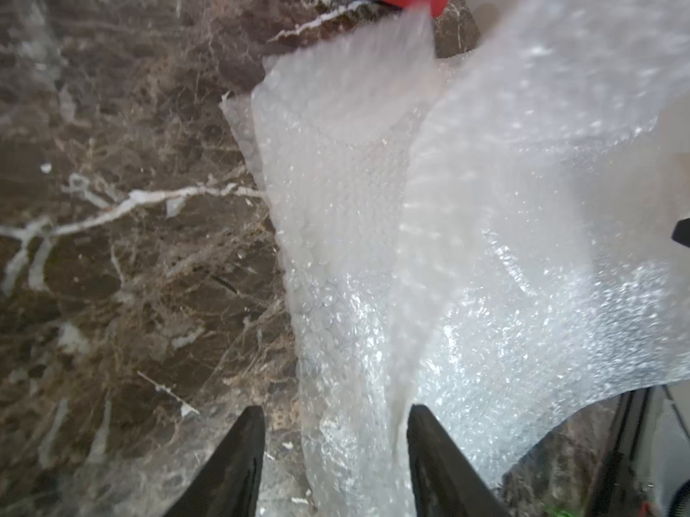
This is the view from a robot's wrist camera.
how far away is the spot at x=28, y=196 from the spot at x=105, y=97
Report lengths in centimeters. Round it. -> 6 centimeters
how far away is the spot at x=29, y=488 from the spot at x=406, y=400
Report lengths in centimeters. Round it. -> 19 centimeters
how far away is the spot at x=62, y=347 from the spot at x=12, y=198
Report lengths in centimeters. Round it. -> 7 centimeters
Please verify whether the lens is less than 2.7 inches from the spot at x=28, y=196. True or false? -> false
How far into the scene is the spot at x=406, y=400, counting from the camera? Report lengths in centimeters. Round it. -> 20 centimeters
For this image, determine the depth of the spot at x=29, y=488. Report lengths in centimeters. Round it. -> 11 centimeters
